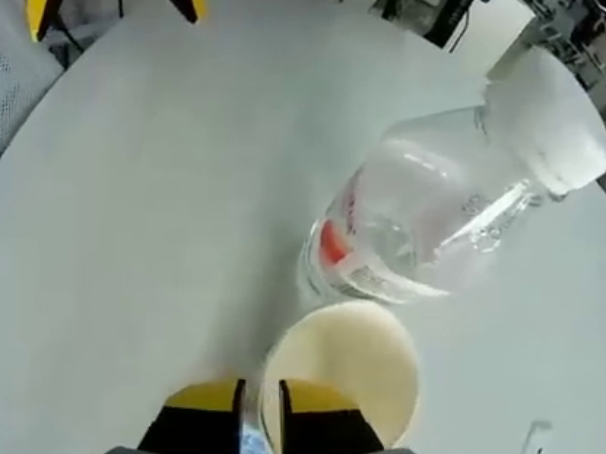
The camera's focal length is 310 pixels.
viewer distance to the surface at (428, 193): 77 mm
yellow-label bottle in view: no
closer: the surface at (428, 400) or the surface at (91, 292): the surface at (91, 292)
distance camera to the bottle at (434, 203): 76 mm
